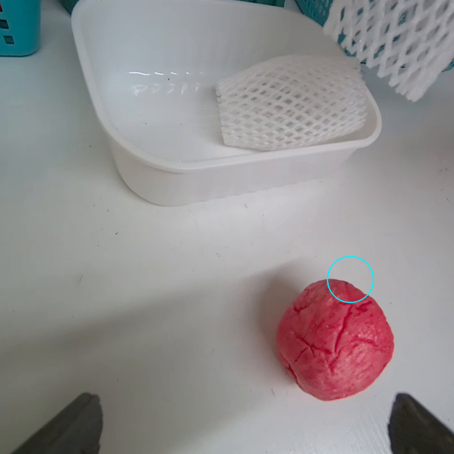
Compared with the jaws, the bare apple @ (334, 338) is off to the right.
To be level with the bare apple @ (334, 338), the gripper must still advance 6.8 cm.
